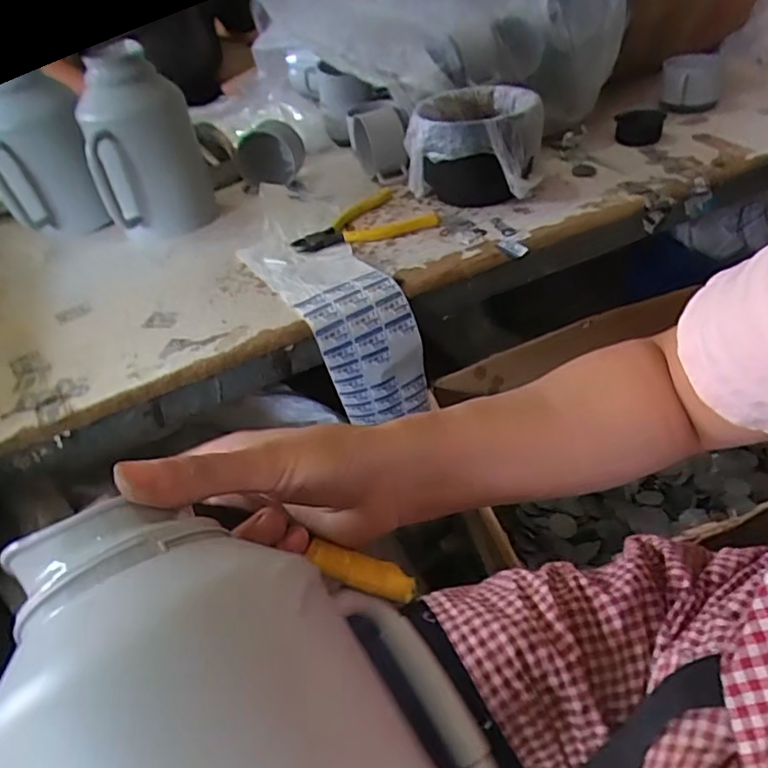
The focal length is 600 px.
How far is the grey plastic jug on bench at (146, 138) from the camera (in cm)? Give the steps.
Edges: (108, 45), (170, 237)
Physical size ~ 26.3 cm
Size in pixels = sqrt((170 - 108)**2 + (237 - 45)**2) = 202 px
Distance from the camera = focal length * physical size / size in pixels = 600 * 26.3 / 202 = 78.1 cm
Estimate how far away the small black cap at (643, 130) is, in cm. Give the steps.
Edges: (614, 118), (665, 118)
Physical size ~ 7.4 cm
Size in pixels = 665 - 614 = 51 px
Distance from the camera = focal length * physical size / size in pixels = 600 * 7.4 / 51 = 87.1 cm
